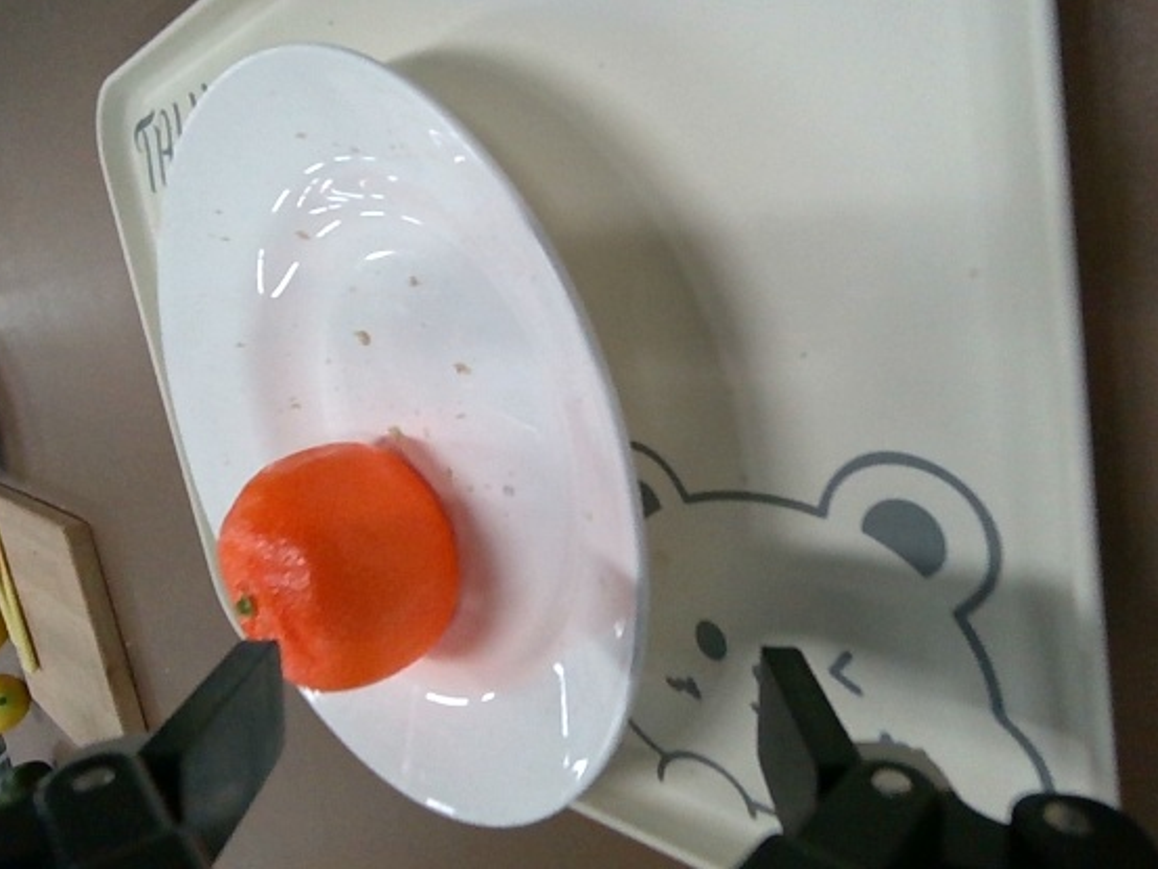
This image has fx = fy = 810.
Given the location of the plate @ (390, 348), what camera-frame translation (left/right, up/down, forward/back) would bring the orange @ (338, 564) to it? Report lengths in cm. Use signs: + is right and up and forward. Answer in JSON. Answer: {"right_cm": 0.6, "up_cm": 6.0, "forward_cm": 3.4}
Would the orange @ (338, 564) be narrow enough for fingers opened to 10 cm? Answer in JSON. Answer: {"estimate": true}
